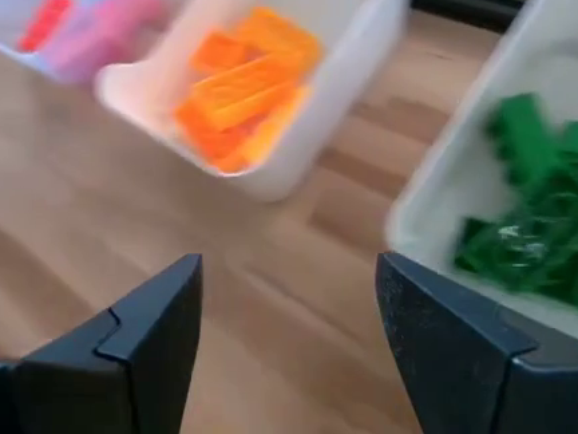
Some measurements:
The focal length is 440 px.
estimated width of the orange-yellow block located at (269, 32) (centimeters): 2.8
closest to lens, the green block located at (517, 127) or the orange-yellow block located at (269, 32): green block
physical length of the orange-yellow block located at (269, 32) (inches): 2.6
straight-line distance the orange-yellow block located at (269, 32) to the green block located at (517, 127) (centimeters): 18.4
